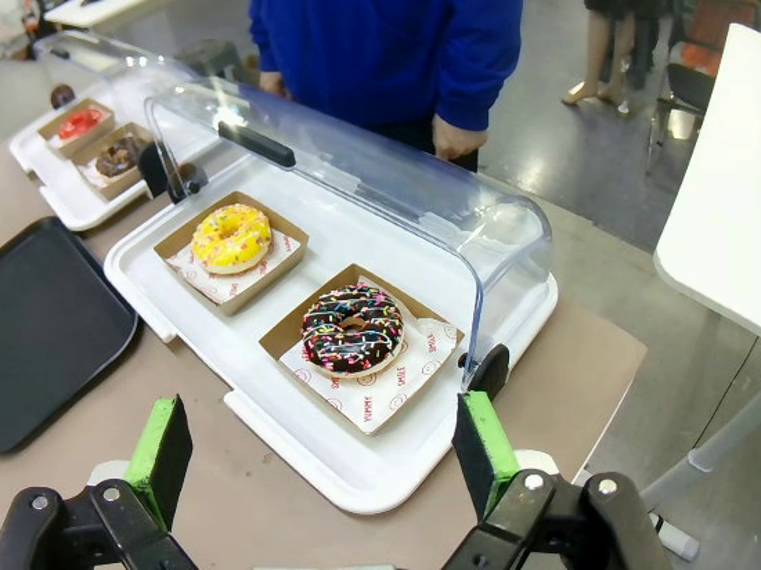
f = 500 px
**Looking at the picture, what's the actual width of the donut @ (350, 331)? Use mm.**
90mm

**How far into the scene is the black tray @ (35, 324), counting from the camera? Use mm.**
536mm

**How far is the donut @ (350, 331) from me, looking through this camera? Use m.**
0.441m

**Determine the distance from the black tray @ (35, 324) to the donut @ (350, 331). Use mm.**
409mm

